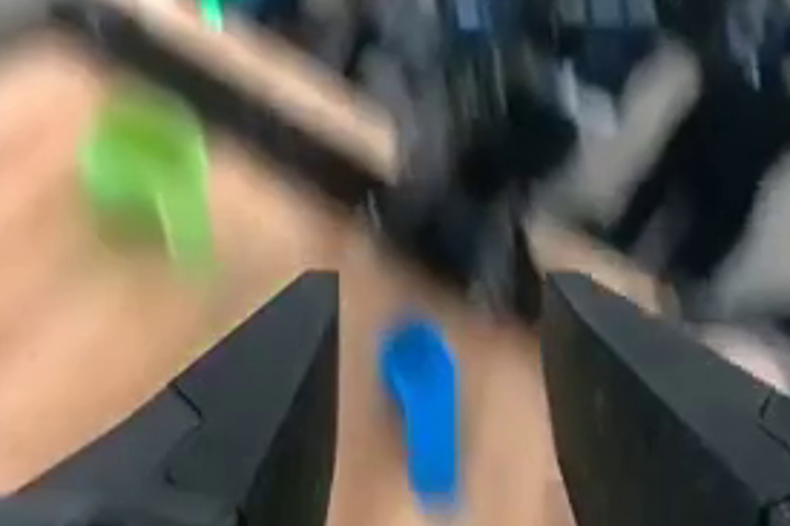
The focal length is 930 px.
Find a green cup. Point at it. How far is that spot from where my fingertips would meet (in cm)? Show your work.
Where the fingertips would meet: at (454, 317), depth ≈ 11.0 cm
Green cup: at (147, 145), depth ≈ 62.8 cm
Forward = object depth - fingertip depth = 62.8 - 11.0 = 51.8 cm
Right of the fingertips ≈ -15.8 cm
Down from the fingertips ≈ -2.5 cm
Straight-line distance = √(forward² + right² + down²) = √(51.8² + (-15.8)² + (-2.5)²) = 54.2 cm
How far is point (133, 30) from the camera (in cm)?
80.3
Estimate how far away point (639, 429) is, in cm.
7.9
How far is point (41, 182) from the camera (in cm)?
61.2
